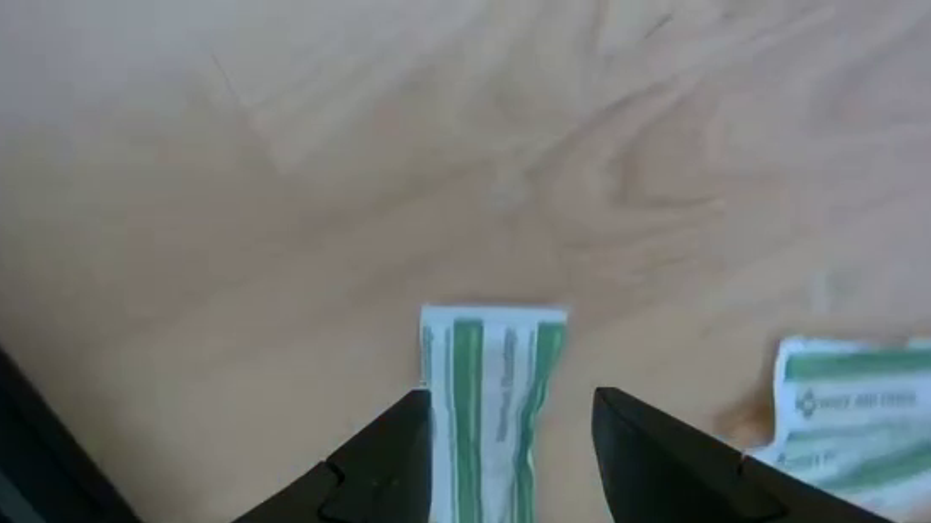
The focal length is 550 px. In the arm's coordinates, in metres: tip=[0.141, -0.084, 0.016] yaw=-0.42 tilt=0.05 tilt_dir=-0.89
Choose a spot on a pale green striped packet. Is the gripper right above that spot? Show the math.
Pale green striped packet: at (491, 408)
Where the gripper would land: (495, 351)
Gap right in the image ≈ -0.001 m
Gap up in the image ≈ -0.016 m
Image right, in the arm's axes = (cos(yaw), sin(yaw)) = (cos(-0.42), sin(-0.42)) = (0.913, -0.408)
Image up, in the arm's axes = (-sin(yaw), cos(yaw)) = (0.408, 0.913)
Move = gap right * image right + gap up * image up = -0.001 * (0.913, -0.408) + (-0.016) * (0.408, 0.913) = (-0.007, -0.014) m
Goal = tip + move = (0.141, -0.084) + (-0.007, -0.014) = (0.134, -0.098) m
Length of the move = sqrt((-0.007)^2 + (-0.014)^2) = 0.016 m
Lined up (within 0.02 m)? 0.016 < 0.02, so yes
